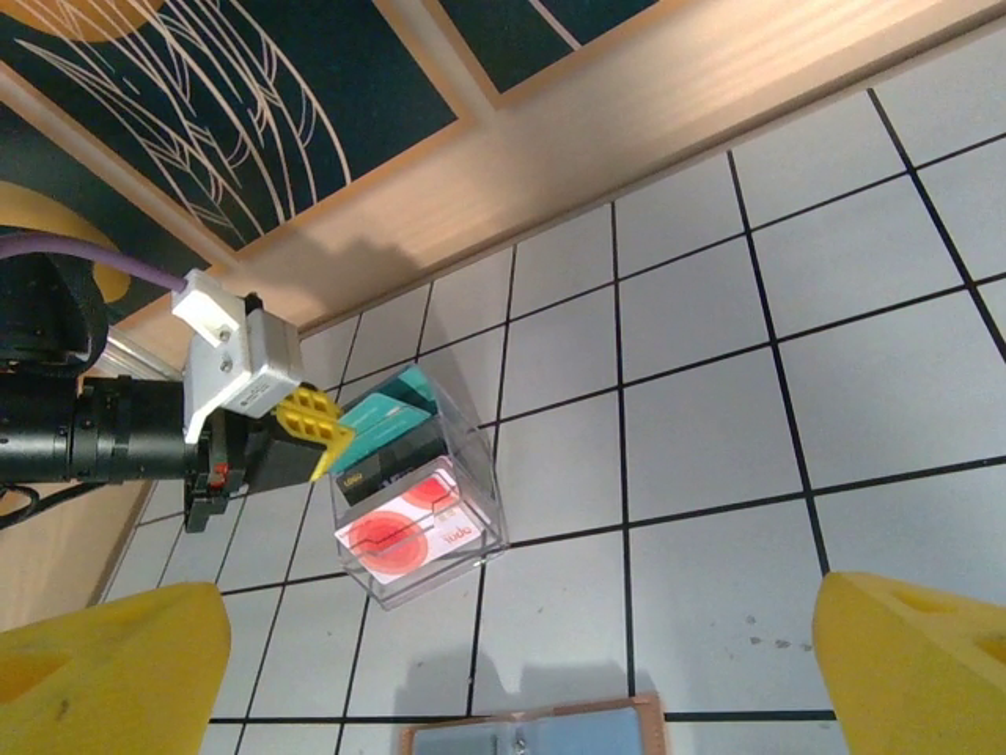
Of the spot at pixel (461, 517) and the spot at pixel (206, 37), the spot at pixel (206, 37) is higher.
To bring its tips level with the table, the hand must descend 23.6 cm.
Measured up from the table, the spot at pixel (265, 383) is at 18.4 cm.
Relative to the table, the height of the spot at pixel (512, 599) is 0.0 cm.
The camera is 31.6 cm above the table.
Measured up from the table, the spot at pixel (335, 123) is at 16.5 cm.
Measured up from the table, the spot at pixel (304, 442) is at 12.6 cm.
